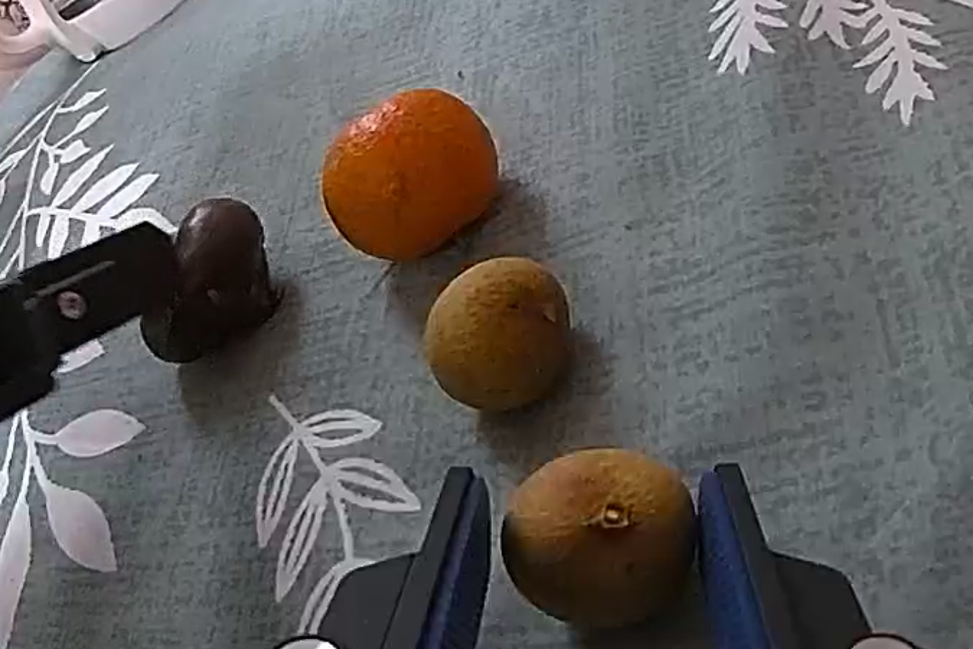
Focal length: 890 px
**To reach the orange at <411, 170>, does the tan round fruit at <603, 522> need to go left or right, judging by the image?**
Left

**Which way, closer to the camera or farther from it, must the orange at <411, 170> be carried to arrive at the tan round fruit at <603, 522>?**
Closer

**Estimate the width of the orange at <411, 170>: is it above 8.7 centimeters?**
Nope

